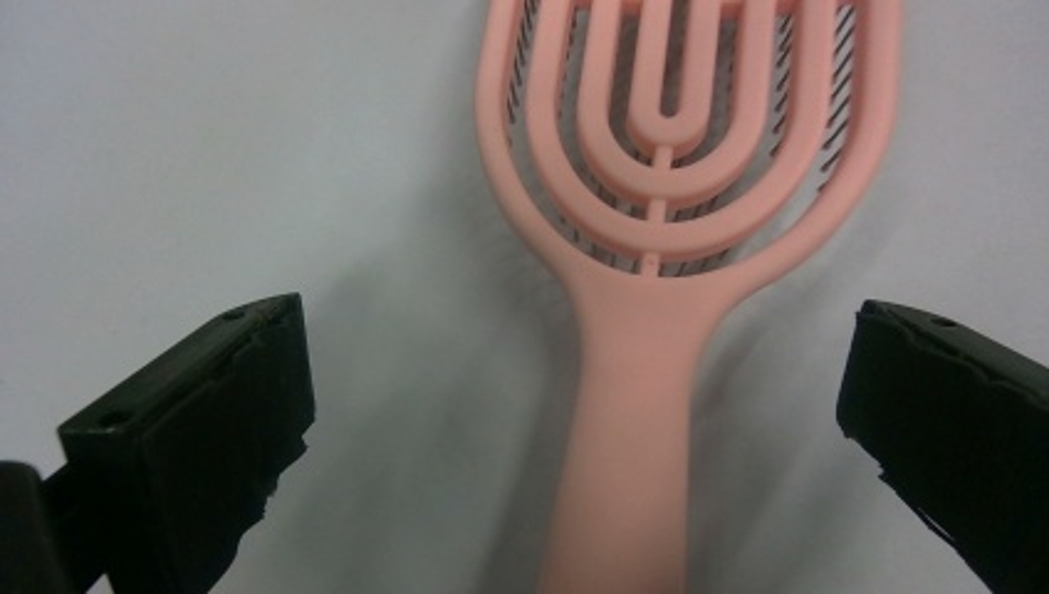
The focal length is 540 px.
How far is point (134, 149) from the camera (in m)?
0.15
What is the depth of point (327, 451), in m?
0.12
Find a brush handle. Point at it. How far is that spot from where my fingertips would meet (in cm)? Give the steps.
Where the fingertips would meet: pixel (573, 328), depth ~ 11.2 cm
Brush handle: pixel (617, 548), depth ~ 8.3 cm
Ahead = object depth - fingertip depth = 8.3 - 11.2 = -2.9 cm
Right of the fingertips ~ 0.4 cm
Down from the fingertips ~ 3.3 cm
Distance = sqrt(ahead**2 + right**2 + down**2) = sqrt((-2.9)**2 + 0.4**2 + 3.3**2) = 4.4 cm
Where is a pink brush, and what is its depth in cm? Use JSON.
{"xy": [686, 117], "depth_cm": 9.4}
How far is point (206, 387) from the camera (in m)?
0.07
